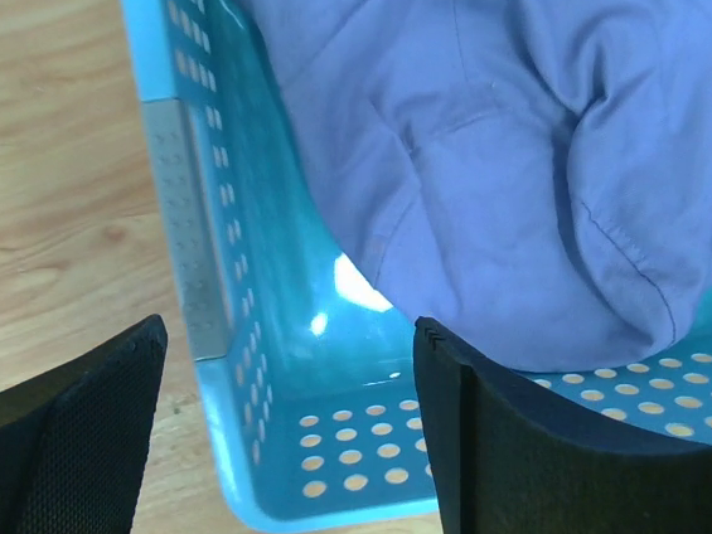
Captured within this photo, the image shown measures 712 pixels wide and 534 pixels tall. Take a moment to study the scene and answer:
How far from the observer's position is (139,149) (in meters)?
0.23

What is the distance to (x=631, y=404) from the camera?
0.23 metres

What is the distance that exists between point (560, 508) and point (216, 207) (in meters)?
0.14

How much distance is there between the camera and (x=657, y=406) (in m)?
0.23

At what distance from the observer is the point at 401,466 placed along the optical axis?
19.9 cm

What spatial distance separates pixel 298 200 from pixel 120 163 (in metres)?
0.08

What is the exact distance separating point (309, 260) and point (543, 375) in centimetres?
11.8

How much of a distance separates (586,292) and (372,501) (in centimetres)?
13.8

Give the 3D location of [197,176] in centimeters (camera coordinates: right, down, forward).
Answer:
(-4.8, -2.7, 16.0)

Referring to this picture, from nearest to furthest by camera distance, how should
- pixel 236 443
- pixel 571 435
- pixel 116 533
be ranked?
pixel 571 435
pixel 116 533
pixel 236 443

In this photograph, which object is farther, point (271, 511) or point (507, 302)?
point (507, 302)

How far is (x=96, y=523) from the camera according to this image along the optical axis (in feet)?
0.32

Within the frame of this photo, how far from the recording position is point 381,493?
0.19 meters

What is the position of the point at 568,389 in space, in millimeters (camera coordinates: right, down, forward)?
(90, 52, 240)

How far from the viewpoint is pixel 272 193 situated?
0.790ft

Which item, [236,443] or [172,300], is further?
[172,300]

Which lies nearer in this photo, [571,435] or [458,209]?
[571,435]

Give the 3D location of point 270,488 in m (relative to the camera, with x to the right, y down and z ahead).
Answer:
(-0.030, 0.077, 0.188)

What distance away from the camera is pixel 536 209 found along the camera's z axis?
0.25 metres

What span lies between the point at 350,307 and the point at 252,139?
8.9 cm

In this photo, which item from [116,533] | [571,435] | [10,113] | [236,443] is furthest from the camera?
[10,113]

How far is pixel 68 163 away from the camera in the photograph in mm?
229

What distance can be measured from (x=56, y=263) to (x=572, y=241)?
9.20 inches
